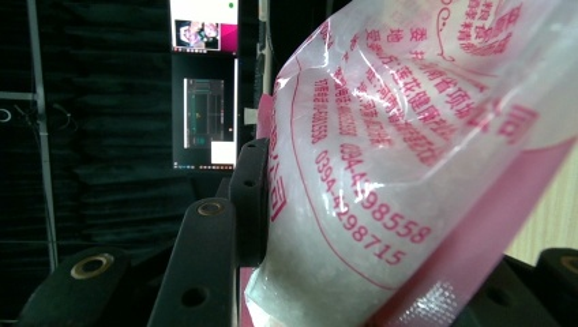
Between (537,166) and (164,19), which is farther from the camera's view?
(164,19)

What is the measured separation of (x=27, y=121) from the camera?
6.803 ft

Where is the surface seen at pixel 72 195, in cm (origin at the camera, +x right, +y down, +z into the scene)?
(-159.1, 23.4, 216.2)

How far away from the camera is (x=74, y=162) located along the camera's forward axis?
2.14m

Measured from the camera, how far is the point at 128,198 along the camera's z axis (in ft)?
7.19

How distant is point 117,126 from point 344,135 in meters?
2.41

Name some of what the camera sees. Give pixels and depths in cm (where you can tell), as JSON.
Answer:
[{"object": "lit monitor", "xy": [205, 82], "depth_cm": 185.6}, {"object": "clear plastic bag", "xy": [409, 169]}]

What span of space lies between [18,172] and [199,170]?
54.78 inches

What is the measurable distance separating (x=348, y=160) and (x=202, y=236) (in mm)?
39

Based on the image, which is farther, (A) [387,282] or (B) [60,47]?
(B) [60,47]

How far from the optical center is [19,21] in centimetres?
197.9

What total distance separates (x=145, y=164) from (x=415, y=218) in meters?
2.37

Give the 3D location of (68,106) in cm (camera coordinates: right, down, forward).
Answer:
(-156.4, -40.5, 208.5)

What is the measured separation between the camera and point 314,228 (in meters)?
0.07

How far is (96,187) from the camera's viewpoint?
2167 millimetres

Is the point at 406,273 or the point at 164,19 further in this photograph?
the point at 164,19

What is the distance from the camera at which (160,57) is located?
207.6cm

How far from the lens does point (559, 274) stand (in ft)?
0.19
